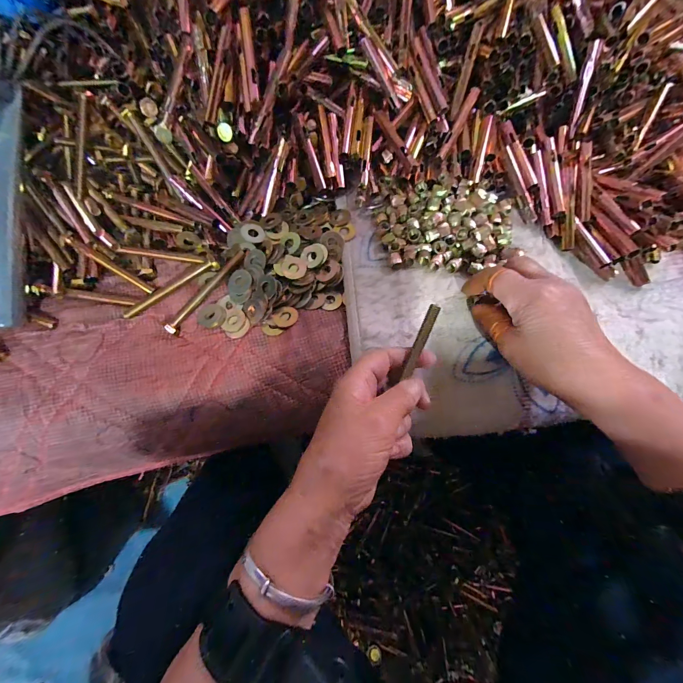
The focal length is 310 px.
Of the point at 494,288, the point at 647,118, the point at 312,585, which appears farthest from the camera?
the point at 647,118

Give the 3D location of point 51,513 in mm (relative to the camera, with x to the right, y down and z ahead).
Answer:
(-552, 326, 583)

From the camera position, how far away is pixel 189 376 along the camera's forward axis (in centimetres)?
27.6

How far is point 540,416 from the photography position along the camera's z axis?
27.5 cm

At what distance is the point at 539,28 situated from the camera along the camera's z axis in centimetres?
32.1

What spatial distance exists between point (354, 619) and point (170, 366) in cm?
57.7

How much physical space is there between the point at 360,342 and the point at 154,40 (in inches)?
14.56

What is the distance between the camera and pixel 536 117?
0.365 metres

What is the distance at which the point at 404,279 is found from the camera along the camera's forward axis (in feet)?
0.991

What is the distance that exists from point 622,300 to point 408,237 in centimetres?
22.1

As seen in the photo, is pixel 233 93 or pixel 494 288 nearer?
pixel 494 288

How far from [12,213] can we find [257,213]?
0.212 metres

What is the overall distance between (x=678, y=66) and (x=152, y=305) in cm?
64.5

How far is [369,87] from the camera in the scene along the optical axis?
1.159ft

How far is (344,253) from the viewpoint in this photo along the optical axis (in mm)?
312

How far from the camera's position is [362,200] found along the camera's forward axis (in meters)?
0.338

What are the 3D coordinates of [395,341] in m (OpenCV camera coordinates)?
(0.049, 0.000, 0.279)

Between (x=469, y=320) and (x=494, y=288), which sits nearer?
(x=494, y=288)

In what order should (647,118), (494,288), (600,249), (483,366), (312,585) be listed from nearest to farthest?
(312,585), (494,288), (483,366), (600,249), (647,118)

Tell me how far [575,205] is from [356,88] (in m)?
0.268

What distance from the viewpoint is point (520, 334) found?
0.754 ft

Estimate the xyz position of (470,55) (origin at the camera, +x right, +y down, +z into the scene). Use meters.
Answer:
(0.132, -0.293, 0.314)

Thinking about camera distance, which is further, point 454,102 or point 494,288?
point 454,102
